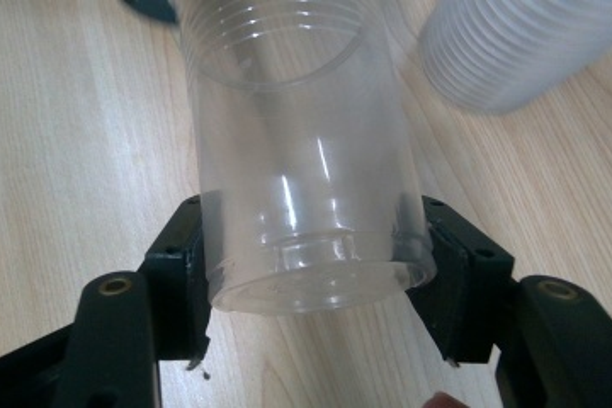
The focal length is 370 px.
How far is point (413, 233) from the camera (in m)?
0.076
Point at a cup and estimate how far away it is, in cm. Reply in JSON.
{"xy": [317, 242], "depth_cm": 6.9}
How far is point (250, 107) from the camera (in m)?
0.076
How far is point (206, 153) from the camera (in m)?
0.083
